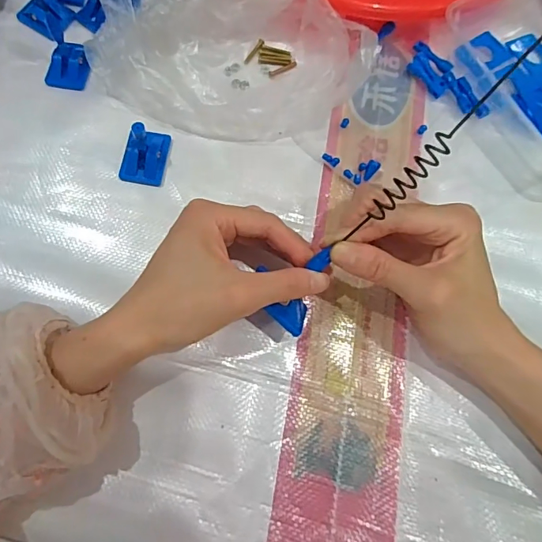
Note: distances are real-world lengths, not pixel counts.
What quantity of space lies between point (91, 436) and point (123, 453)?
0.055 metres

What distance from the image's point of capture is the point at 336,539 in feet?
1.000

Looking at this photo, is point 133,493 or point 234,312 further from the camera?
point 133,493

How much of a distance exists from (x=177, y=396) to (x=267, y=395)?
0.200ft

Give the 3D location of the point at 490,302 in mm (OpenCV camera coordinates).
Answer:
(125, 15, 292)

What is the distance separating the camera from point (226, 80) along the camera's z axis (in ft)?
1.191

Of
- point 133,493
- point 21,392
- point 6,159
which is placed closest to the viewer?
point 21,392

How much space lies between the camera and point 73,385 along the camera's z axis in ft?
0.819

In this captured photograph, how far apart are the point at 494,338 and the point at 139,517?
0.791 feet

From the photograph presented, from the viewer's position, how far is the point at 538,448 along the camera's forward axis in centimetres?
32.6

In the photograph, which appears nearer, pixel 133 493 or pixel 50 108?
pixel 133 493

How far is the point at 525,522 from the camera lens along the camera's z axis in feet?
1.070

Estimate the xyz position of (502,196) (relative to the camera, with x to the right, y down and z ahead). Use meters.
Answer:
(0.172, -0.061, 0.368)

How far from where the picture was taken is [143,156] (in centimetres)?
32.7

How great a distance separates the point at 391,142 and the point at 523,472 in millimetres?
240

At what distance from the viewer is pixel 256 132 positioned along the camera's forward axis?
13.91 inches

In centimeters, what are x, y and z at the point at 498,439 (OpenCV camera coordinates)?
(14.3, 10.6, 33.5)

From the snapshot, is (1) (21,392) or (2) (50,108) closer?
(1) (21,392)

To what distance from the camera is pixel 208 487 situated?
30.0 centimetres

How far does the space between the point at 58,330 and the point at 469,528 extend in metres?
0.281

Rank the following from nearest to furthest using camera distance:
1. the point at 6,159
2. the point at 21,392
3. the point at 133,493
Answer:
1. the point at 21,392
2. the point at 133,493
3. the point at 6,159

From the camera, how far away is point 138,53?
1.016 feet

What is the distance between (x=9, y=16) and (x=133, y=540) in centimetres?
43.1
